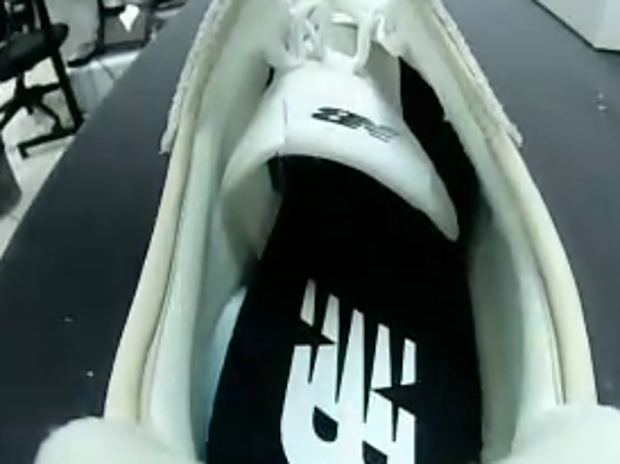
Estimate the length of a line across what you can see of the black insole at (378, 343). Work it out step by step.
True span ~ 5.9 cm
Endpoints: (243, 308), (475, 369)
Span in the image = sqrt((475 - 243)**2 + (369 - 308)**2) = 240 px
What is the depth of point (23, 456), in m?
0.126
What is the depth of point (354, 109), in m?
0.113
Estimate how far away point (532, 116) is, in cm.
26.5
